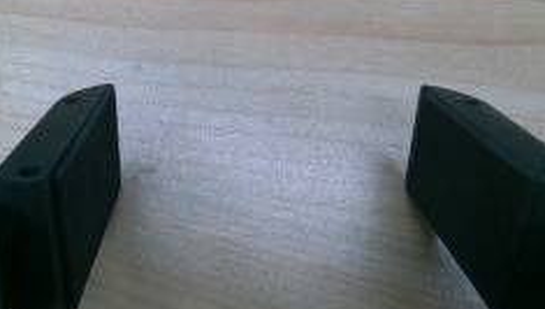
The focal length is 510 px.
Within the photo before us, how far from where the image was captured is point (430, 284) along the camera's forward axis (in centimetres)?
10.6

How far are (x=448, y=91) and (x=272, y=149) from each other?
1.56 inches

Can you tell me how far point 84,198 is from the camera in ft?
0.24

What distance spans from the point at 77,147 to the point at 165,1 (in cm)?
6.9

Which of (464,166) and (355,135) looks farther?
(355,135)

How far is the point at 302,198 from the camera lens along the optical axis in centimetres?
11.0

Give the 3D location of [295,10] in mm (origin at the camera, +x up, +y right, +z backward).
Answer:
(37, 6, -129)

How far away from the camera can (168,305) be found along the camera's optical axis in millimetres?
99

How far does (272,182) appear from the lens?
11.1 centimetres

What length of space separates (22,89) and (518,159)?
4.04 inches

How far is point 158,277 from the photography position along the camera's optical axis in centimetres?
10.1

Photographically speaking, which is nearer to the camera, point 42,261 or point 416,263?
point 42,261

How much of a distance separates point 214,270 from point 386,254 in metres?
0.04

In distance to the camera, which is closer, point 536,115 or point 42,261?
point 42,261

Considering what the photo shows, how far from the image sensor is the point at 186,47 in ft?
0.40

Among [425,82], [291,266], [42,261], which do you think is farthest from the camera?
[425,82]

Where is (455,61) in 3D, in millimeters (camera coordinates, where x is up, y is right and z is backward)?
(23, 45, -128)

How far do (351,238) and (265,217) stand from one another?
0.059 ft

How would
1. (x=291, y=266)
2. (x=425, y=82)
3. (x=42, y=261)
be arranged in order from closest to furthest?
(x=42, y=261) → (x=291, y=266) → (x=425, y=82)

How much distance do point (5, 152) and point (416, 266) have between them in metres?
0.09

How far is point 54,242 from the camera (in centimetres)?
6.4

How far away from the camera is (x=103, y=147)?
82mm

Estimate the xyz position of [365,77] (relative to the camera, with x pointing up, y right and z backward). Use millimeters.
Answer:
(19, 22, -124)
